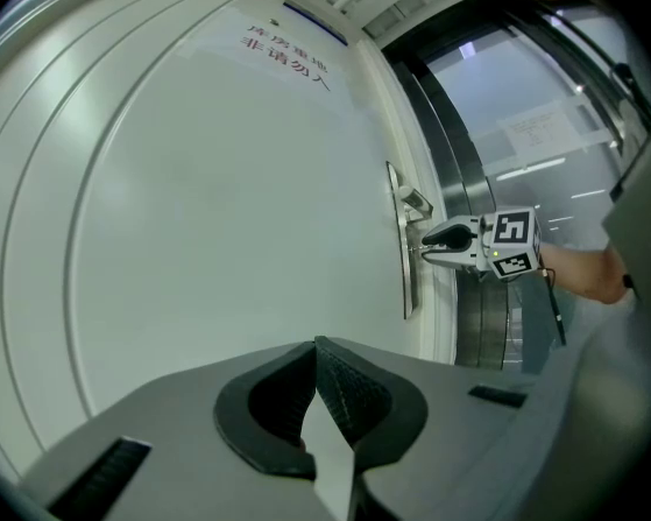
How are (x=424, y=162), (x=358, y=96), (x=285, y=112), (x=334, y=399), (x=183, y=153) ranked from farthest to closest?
(x=424, y=162) > (x=358, y=96) > (x=285, y=112) > (x=183, y=153) > (x=334, y=399)

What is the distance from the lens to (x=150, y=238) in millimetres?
92

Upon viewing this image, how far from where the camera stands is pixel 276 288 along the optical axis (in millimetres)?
157

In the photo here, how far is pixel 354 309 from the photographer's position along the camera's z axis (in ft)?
0.74

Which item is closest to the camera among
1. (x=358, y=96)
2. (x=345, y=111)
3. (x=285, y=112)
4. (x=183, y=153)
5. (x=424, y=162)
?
(x=183, y=153)

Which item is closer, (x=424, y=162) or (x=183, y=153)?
(x=183, y=153)

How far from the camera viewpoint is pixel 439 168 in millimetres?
621

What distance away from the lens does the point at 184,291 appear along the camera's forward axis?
0.10 metres

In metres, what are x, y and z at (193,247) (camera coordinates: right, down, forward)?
(-0.100, -0.009, 0.113)

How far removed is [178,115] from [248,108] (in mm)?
80

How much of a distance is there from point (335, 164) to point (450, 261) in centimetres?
25.3

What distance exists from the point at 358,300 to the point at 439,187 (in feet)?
1.46

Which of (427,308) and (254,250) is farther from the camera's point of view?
(427,308)

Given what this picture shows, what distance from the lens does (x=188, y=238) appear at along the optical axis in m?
0.11

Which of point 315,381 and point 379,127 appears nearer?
point 315,381

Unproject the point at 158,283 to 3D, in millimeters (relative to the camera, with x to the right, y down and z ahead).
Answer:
(-117, 18, 94)

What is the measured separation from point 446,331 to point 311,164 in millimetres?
464

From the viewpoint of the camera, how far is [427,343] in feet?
1.17

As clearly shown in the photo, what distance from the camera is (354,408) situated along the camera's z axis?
0.07 m

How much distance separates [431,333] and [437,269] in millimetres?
148

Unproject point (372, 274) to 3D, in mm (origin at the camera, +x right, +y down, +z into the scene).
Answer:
(70, 21, 260)

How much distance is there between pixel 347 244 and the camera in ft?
0.76

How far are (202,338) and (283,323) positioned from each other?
0.07 m
